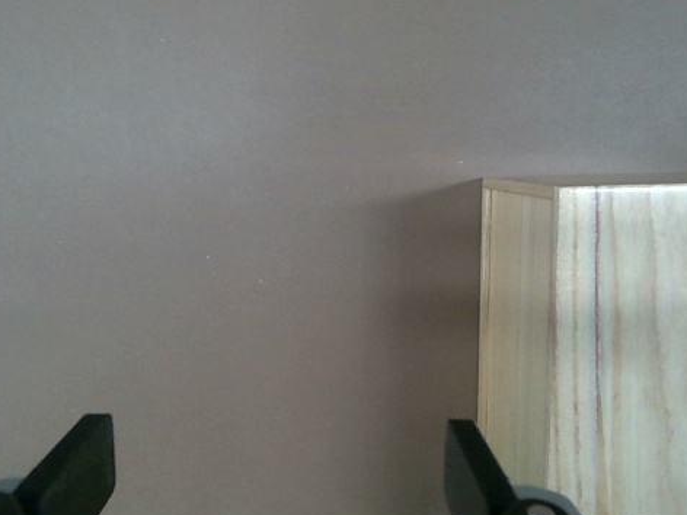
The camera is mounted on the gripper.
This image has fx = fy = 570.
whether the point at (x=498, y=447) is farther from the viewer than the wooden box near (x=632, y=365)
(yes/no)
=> Yes.
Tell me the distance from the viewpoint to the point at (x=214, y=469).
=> 68.0 centimetres.
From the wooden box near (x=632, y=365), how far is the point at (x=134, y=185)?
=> 51.6 centimetres.
